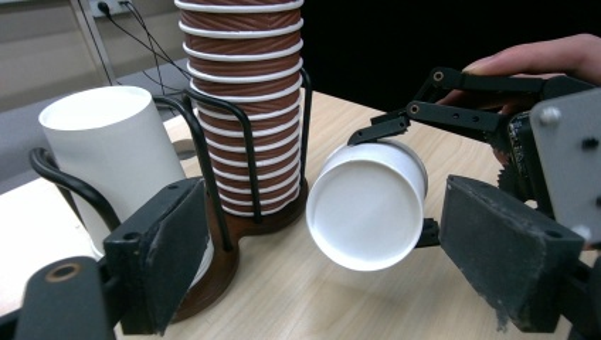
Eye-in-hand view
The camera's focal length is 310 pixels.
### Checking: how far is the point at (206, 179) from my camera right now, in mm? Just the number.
208

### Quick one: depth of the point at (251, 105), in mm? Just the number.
217

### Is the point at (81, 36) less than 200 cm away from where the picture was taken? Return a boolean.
True

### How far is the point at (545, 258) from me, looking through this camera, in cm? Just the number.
6.0

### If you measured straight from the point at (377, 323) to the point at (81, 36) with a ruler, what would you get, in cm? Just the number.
156.1

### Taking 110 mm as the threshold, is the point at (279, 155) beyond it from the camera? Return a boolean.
True

